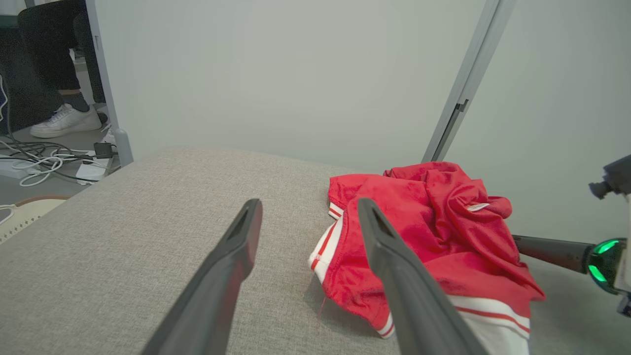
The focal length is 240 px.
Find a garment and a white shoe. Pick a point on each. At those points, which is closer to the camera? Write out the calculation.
Garment: at (434, 231), depth: about 28.0 cm
White shoe: at (66, 120), depth: about 112.1 cm
Comparison: 28.0 < 112.1
Closer: garment
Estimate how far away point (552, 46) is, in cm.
57.0
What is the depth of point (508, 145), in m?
0.69
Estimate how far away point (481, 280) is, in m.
0.19
